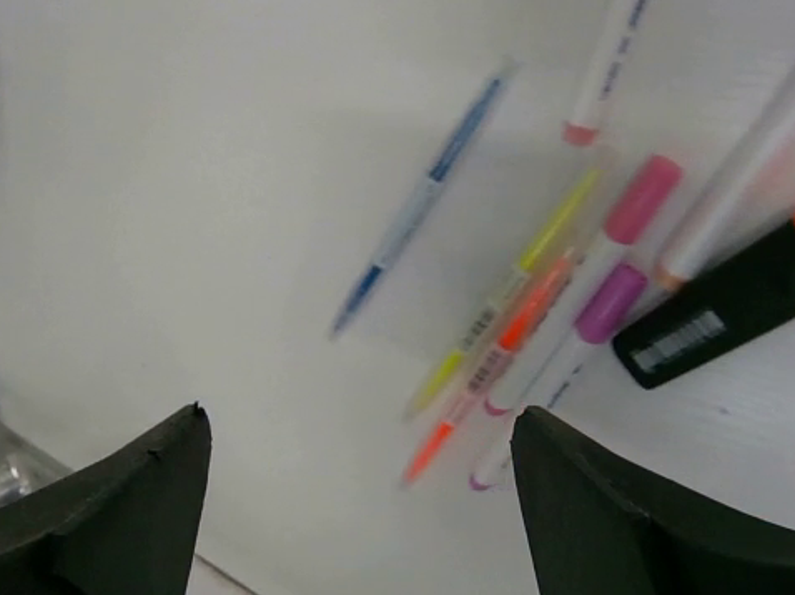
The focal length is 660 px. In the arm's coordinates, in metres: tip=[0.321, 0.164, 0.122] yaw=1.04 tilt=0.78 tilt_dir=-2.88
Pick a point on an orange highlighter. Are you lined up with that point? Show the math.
Orange highlighter: pixel (760, 291)
Where the gripper would land if it went straight down: (558, 289)
Offset right in the picture ≈ 0.067 m
Offset up in the picture ≈ 0.013 m
Picture right, in the arm's axes = (cos(yaw), sin(yaw)) = (cos(1.04), sin(1.04)) = (0.506, 0.862)
Picture up, in the arm's axes = (-sin(yaw), cos(yaw)) = (-0.862, 0.506)
Move = offset right * picture right + offset up * picture up = 0.067 * (0.506, 0.862) + 0.013 * (-0.862, 0.506) = (0.023, 0.064) m
New position = tip + move = (0.321, 0.164) + (0.023, 0.064) = (0.344, 0.228) m
Length of the move = sqrt(0.023^2 + 0.064^2) = 0.068 m
Lined up (within 0.02 m)? 0.068 >= 0.02, so no
